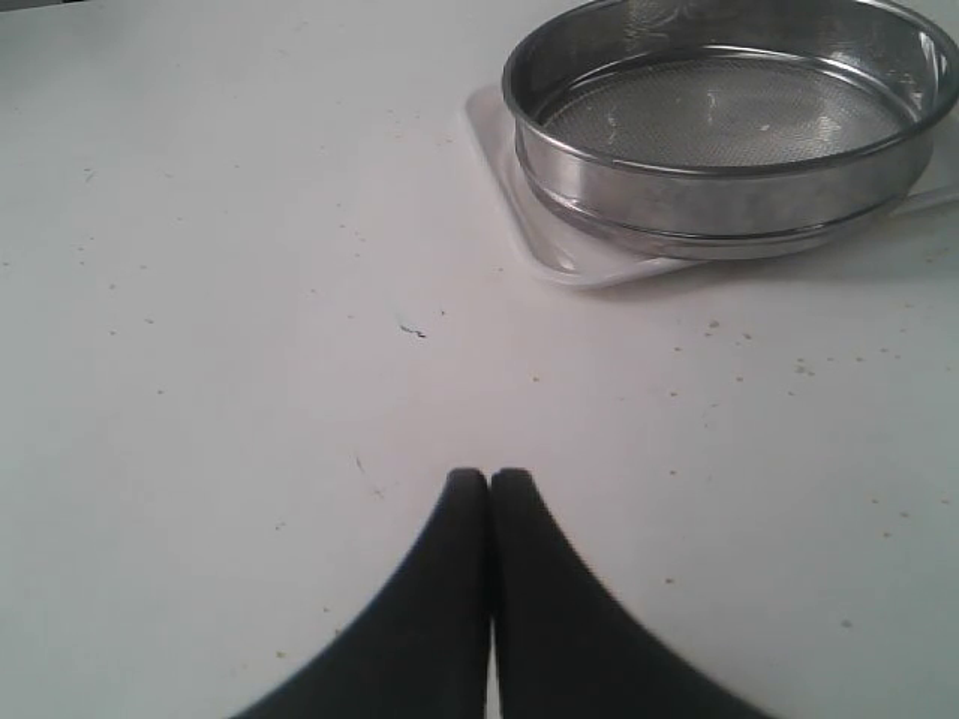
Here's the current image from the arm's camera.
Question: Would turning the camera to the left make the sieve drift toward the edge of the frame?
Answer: yes

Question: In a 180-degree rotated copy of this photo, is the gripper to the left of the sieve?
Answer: no

